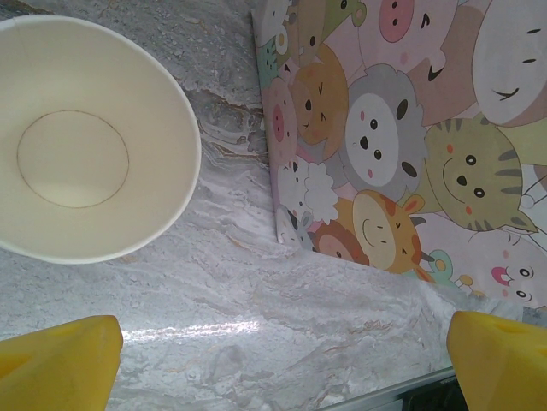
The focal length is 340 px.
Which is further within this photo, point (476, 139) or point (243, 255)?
point (243, 255)

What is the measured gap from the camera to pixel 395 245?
0.654 feet

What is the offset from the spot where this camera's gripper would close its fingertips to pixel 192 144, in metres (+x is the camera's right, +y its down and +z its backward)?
(-0.038, -0.062, -0.052)

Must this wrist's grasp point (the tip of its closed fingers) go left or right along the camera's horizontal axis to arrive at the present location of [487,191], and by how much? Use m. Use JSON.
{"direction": "right", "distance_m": 0.090}

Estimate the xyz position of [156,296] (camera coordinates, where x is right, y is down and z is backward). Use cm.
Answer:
(-9.6, 7.2, -26.4)

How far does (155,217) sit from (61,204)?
98 millimetres

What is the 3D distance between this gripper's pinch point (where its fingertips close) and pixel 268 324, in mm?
243

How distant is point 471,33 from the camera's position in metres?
0.136

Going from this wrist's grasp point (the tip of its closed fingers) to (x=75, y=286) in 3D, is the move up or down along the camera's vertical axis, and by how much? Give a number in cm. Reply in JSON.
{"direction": "down", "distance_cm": 2.1}

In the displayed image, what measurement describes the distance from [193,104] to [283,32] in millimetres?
89

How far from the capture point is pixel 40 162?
0.199 m

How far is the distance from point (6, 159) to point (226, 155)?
5.94 inches

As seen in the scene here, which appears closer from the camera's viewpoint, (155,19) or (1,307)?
(1,307)

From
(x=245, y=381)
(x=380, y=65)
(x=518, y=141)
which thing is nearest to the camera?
(x=518, y=141)

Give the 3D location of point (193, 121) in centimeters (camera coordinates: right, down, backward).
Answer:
(-3.5, -3.6, -14.1)

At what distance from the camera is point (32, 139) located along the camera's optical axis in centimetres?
19.6

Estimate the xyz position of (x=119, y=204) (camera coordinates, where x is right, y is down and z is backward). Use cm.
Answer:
(-9.6, -0.1, -20.1)

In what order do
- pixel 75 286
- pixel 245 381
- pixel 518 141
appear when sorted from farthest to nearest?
pixel 245 381
pixel 75 286
pixel 518 141

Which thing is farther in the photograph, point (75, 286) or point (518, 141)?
point (75, 286)

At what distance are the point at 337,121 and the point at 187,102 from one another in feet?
0.346

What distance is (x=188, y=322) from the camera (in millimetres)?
279

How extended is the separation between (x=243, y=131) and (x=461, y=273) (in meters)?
0.203

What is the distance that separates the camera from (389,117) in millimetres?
178

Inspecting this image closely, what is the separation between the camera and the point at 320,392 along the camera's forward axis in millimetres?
364

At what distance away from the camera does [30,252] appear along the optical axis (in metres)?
0.115

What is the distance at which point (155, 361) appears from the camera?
10.49 inches

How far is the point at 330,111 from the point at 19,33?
0.160m
